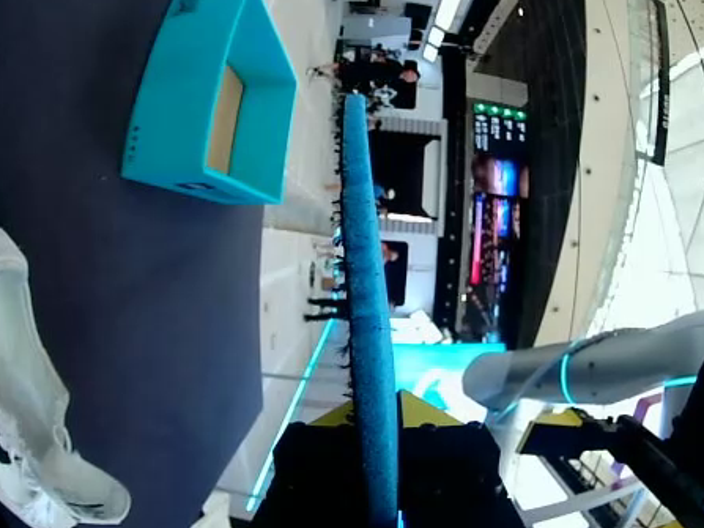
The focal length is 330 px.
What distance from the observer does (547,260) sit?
5900mm

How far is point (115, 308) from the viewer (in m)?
0.366

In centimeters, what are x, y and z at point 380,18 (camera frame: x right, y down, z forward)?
(45.4, -538.2, 585.1)

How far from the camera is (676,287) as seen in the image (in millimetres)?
3014

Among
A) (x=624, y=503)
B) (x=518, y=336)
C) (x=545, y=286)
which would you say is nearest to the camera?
(x=624, y=503)

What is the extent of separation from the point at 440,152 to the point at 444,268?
2681 mm

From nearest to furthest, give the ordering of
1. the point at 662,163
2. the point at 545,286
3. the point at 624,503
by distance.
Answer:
the point at 624,503 < the point at 662,163 < the point at 545,286

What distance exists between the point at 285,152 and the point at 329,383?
5464mm

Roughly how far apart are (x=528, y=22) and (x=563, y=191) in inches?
173.32

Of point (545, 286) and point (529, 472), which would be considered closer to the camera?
point (529, 472)

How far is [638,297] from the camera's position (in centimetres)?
376.2

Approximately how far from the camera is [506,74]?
6498 millimetres

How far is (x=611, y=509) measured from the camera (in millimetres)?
2247

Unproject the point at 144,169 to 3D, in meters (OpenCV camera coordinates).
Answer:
(-0.269, -0.118, 0.355)

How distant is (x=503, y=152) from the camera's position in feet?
21.625

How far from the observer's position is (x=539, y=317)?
19.686 ft

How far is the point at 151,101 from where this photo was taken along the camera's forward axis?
1.133 ft

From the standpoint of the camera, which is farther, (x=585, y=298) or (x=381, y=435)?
(x=585, y=298)

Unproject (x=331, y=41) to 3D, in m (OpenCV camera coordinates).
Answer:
(-0.524, -4.342, 5.505)

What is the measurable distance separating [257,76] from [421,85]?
7.611m

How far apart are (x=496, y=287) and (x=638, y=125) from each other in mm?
4559

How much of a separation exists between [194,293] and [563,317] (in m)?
6.083

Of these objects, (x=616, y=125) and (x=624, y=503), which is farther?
(x=616, y=125)
